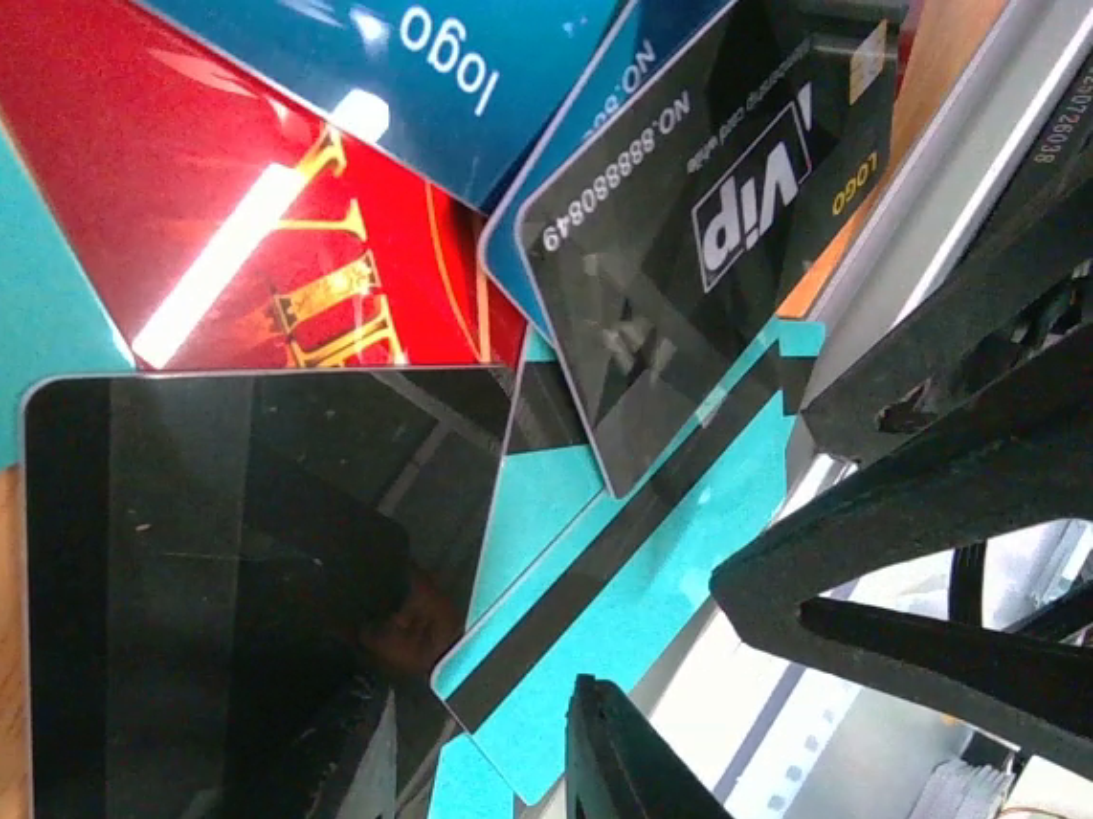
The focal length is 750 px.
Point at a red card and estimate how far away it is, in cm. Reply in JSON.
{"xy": [247, 238], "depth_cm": 6.4}
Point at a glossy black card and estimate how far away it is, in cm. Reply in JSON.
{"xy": [669, 240], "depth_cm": 9.8}
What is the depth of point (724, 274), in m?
0.110
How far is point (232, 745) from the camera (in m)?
0.084
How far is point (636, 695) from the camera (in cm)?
15.2
